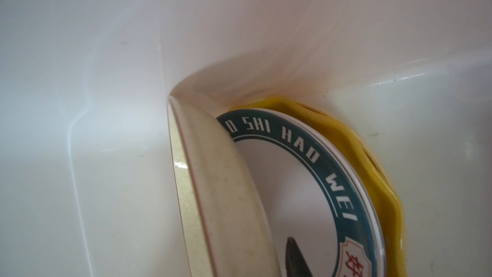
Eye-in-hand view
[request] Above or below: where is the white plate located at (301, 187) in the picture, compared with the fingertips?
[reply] above
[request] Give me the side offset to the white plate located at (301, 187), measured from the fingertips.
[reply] right: 2.5 centimetres
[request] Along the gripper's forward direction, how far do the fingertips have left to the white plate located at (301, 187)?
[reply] 4.5 centimetres
